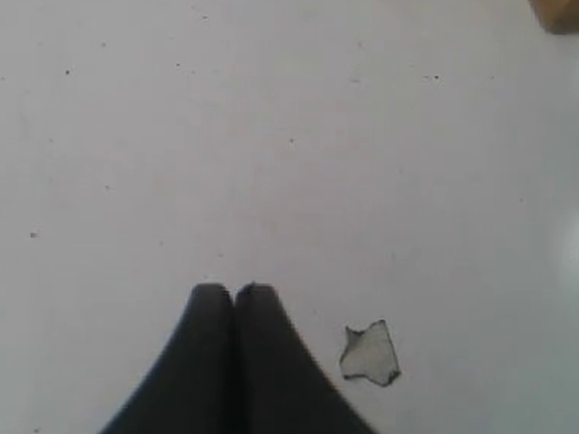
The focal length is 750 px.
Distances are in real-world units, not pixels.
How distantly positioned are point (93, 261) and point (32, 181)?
0.036 m

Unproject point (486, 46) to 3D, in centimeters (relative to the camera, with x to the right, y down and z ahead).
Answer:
(8.7, -7.6, 33.5)

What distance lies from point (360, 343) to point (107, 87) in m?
0.130

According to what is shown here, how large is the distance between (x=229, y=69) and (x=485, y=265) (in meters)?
0.121

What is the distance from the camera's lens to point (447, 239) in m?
0.283

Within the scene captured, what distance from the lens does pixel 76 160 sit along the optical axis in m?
0.259

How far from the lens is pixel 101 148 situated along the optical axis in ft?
0.864

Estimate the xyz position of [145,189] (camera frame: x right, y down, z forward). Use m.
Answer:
(-0.050, -0.009, 0.260)

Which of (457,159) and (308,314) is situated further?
(457,159)

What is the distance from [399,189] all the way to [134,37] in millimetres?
119

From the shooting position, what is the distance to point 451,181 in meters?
0.296

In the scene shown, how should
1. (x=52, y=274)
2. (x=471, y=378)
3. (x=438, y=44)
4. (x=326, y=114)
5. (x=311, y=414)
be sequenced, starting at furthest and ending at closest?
(x=438, y=44), (x=326, y=114), (x=471, y=378), (x=52, y=274), (x=311, y=414)

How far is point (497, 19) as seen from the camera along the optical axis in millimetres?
345

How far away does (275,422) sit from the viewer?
81mm

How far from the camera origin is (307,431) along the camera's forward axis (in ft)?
0.260

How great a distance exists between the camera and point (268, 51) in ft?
0.994

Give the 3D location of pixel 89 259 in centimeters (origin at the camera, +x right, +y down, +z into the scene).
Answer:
(-6.6, 1.4, 24.4)

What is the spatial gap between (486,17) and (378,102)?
7.9cm

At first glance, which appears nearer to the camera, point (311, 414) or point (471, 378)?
point (311, 414)

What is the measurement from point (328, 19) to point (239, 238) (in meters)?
0.114

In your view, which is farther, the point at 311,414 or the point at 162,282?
the point at 162,282

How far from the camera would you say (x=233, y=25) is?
0.999 feet

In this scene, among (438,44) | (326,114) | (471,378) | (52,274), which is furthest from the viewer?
(438,44)
